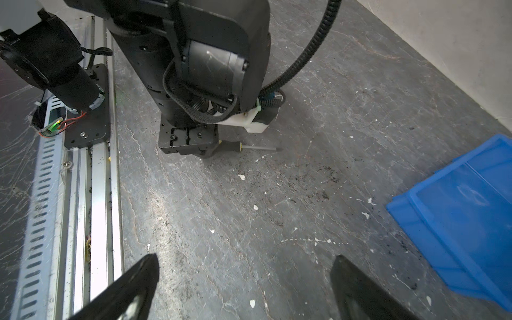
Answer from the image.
To set a cup down right next to the blue bin @ (x=420, y=235), which side of the image should it go on, right or left? -> right
If the photo were rotated a quarter turn counterclockwise, would the blue bin @ (x=420, y=235) end up nearer the top or bottom? -> top
